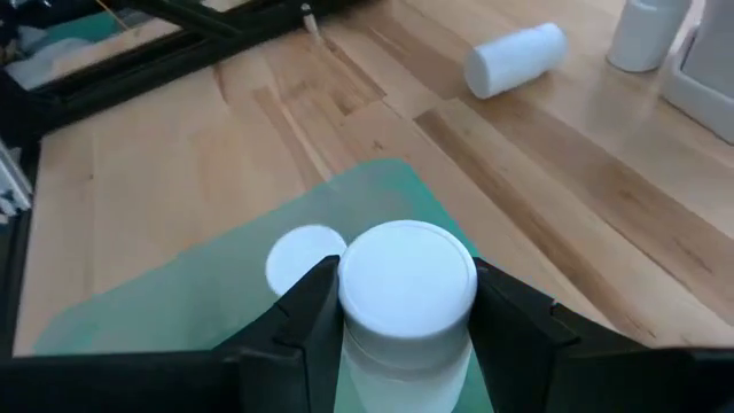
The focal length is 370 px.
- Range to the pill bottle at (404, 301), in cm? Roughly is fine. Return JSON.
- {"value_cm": 9}
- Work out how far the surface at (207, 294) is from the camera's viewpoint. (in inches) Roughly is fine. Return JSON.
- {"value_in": 9}
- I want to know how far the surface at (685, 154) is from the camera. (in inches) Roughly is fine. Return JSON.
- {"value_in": 9}
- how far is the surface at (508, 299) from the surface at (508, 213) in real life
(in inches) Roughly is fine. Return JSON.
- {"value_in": 7}
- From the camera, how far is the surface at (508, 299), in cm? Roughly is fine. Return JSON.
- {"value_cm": 8}
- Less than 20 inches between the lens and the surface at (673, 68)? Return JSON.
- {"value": true}
